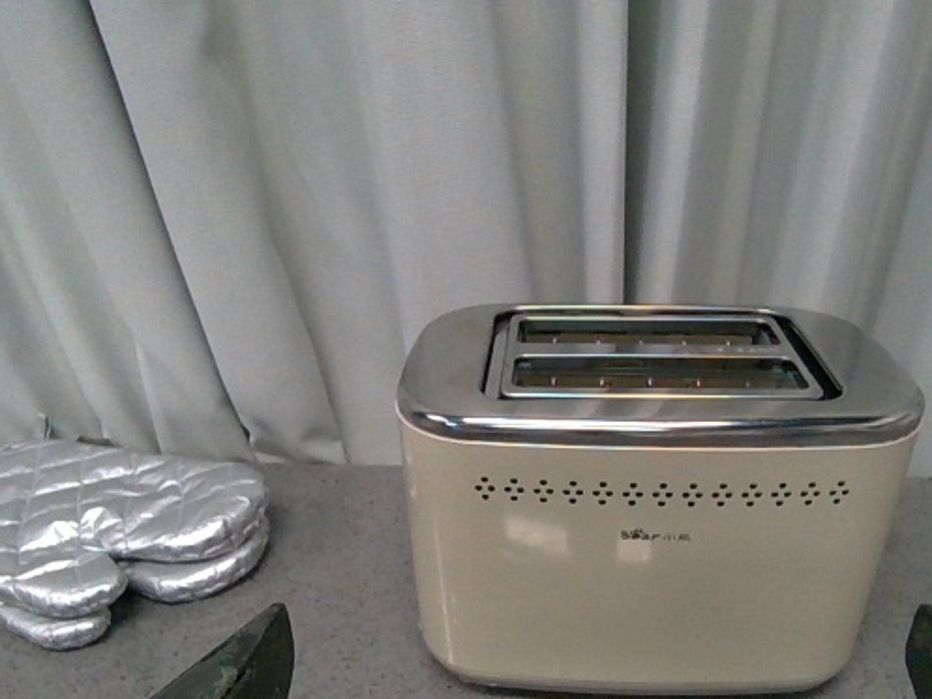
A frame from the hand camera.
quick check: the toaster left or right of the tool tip Right.
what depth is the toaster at Around 33.5 centimetres.
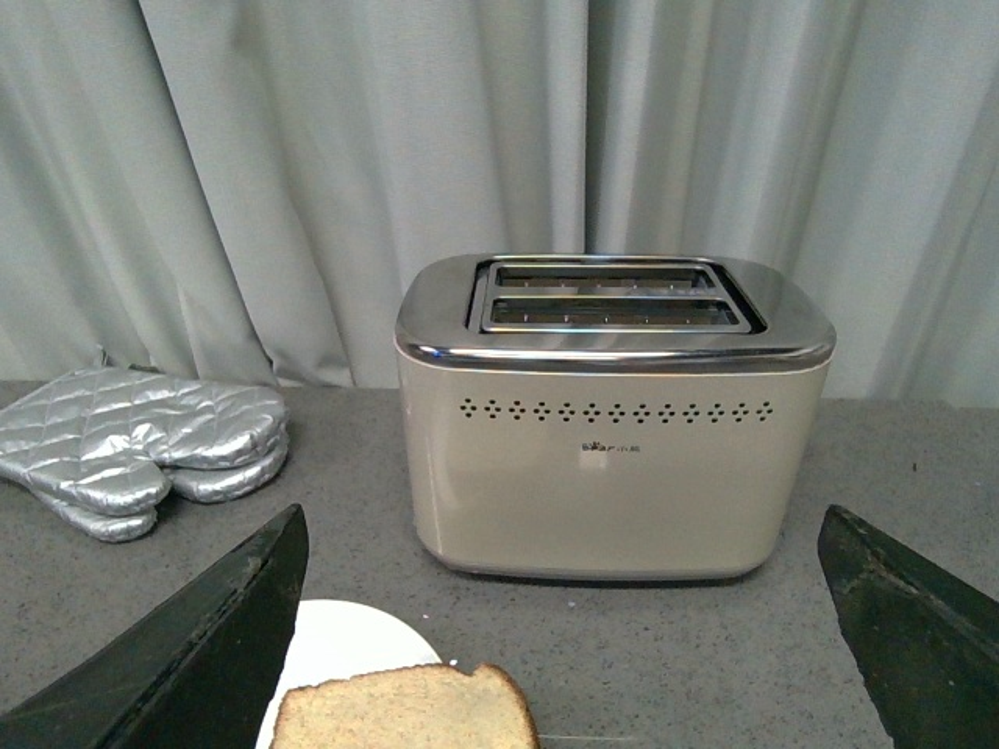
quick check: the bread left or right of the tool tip Left.
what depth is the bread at Around 31.2 centimetres.
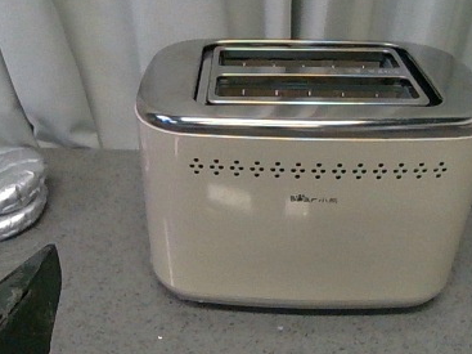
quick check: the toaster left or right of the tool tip Right.
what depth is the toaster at Around 33.5 centimetres.
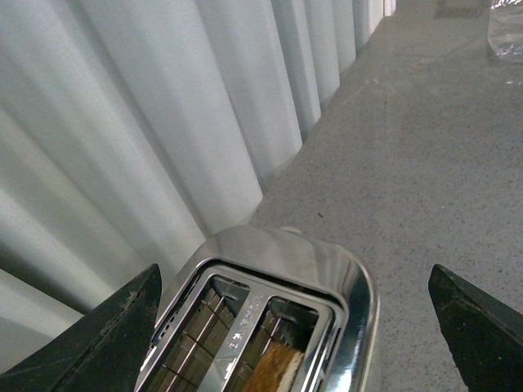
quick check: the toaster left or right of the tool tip Left.
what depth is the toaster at Around 23.8 centimetres.
